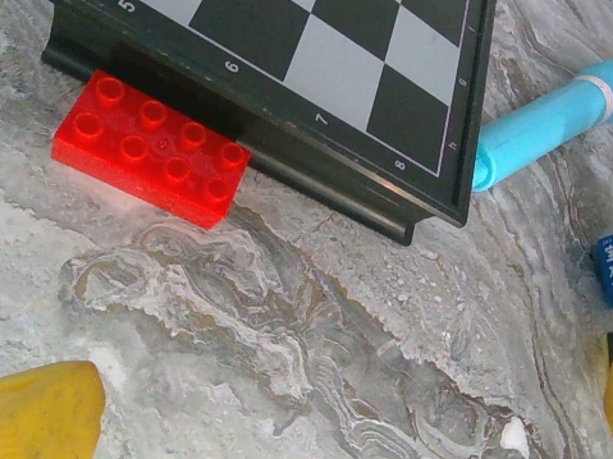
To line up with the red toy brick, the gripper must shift left.
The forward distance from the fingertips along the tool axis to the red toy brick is 10.1 cm.
